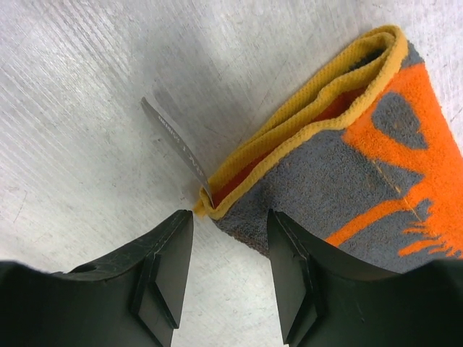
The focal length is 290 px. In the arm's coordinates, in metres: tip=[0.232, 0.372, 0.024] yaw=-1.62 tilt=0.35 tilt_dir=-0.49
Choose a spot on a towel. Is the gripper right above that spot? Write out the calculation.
Towel: at (357, 158)
Where the gripper would land: (224, 208)
Offset right in the picture ~ 0.068 m
Offset up in the picture ~ 0.026 m
Picture right, in the arm's axes = (cos(yaw), sin(yaw)) = (cos(-1.62), sin(-1.62)) = (-0.049, -0.999)
Picture up, in the arm's axes = (-sin(yaw), cos(yaw)) = (0.999, -0.049)
Move = offset right * picture right + offset up * picture up = 0.068 * (-0.049, -0.999) + 0.026 * (0.999, -0.049) = (0.023, -0.069) m
Target = tip + move = (0.232, 0.372) + (0.023, -0.069) = (0.255, 0.303) m
Length of the move = sqrt(0.023**2 + (-0.069)**2) = 0.073 m
Lined up (within 0.02 m)? 0.073 >= 0.02, so no
